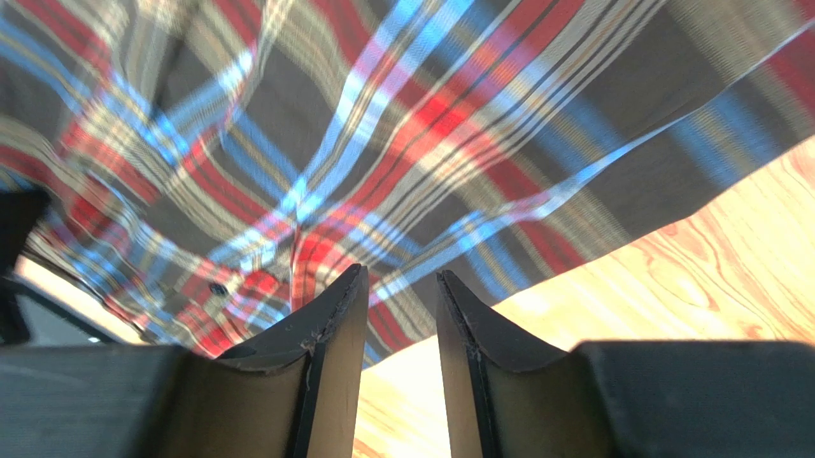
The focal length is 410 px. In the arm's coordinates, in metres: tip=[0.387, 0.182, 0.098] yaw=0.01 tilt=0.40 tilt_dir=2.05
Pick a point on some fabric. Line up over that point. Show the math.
Fabric: pixel (264, 142)
Going straight down, the gripper lands at: (430, 188)
Gap right in the picture ≈ -0.091 m
Gap up in the picture ≈ 0.019 m
Picture right, in the arm's axes = (cos(yaw), sin(yaw)) = (cos(0.01), sin(0.01)) = (1.000, 0.010)
Picture up, in the arm's axes = (-sin(yaw), cos(yaw)) = (-0.010, 1.000)
Move = gap right · picture right + gap up · picture up = -0.091 · (1.000, 0.010) + 0.019 · (-0.010, 1.000) = (-0.091, 0.018) m
Target = tip + move = (0.387, 0.182) + (-0.091, 0.018) = (0.296, 0.200) m
Distance to move = √((-0.091)² + 0.018²) = 0.093 m
Already lined up (within 0.02 m)? 0.093 ≥ 0.02, so no
